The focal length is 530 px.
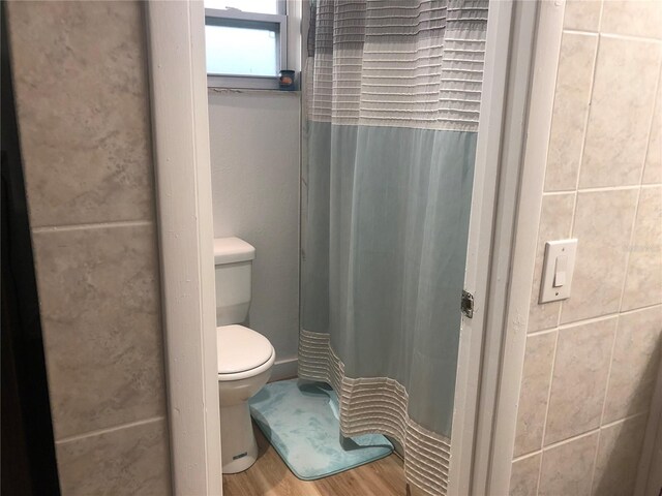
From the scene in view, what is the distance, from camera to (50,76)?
57 cm

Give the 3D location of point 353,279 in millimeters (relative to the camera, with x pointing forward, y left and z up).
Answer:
(1978, -83, -118)

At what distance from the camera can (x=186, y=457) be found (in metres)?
0.74

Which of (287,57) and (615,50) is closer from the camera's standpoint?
(615,50)

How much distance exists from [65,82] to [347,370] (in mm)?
1641

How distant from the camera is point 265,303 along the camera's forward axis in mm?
2586

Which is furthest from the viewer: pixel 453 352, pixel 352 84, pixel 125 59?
pixel 352 84

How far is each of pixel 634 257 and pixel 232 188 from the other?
173cm

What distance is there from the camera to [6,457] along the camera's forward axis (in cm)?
63

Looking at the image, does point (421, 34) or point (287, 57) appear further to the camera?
point (287, 57)

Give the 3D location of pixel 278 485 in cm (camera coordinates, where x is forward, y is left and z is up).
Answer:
(196, 19, -88)

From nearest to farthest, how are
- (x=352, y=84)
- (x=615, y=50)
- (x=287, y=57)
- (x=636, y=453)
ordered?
(x=615, y=50)
(x=636, y=453)
(x=352, y=84)
(x=287, y=57)

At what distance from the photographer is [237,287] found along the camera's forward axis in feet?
7.48

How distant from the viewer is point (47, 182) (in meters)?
0.60

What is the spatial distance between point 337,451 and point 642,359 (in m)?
1.34

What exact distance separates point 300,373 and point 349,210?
35.0 inches

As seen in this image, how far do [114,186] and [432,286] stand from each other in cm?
112

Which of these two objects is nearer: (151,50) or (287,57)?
(151,50)

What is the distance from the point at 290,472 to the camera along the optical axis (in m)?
2.02

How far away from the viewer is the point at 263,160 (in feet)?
7.92

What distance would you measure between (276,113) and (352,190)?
2.00 ft

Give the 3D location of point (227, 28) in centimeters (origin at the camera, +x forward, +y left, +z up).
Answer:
(230, 45, 96)

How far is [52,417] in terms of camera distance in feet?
2.16
